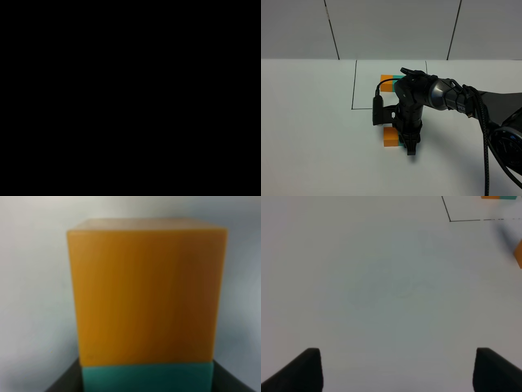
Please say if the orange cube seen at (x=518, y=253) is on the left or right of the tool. right
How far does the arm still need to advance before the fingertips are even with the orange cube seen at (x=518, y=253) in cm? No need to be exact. 34
